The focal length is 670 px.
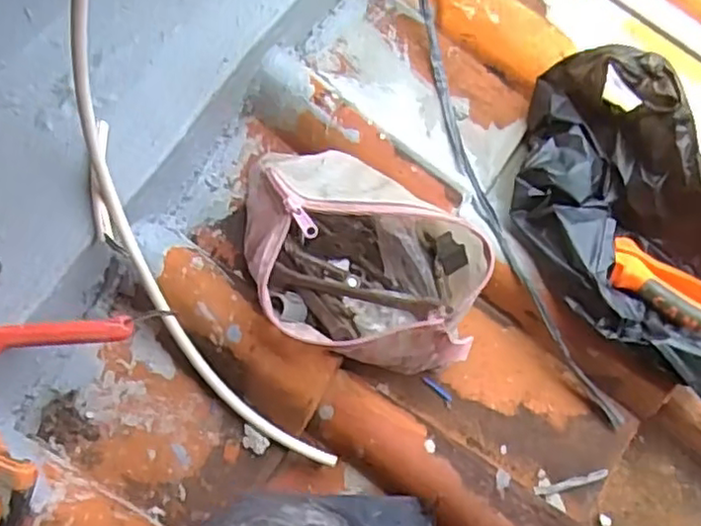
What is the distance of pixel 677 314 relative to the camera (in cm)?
56.2

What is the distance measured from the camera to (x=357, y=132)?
0.555 m

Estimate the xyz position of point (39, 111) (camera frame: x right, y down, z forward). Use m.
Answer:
(-0.220, -0.107, 0.483)

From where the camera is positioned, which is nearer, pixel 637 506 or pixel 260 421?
pixel 260 421

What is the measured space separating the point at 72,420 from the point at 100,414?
0.021 m

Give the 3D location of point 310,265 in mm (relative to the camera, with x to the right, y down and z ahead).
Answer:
(-31, 2, 538)

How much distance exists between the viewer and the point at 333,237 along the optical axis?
54.0 centimetres

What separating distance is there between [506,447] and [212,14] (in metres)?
0.426

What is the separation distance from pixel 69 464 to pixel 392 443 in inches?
9.45

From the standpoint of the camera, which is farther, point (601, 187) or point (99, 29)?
point (601, 187)

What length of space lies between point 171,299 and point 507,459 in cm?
30.6

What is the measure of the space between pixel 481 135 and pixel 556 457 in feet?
0.963

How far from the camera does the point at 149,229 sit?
1.738ft

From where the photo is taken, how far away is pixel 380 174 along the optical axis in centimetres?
53.3

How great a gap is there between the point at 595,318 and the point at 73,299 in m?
0.405

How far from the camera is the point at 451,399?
0.570 m

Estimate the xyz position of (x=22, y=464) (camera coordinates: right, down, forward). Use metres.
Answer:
(-0.216, 0.132, 0.449)

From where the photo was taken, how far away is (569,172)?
556mm

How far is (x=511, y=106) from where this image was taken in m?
0.622

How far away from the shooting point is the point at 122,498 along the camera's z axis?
500 millimetres

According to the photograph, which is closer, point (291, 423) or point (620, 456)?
point (291, 423)
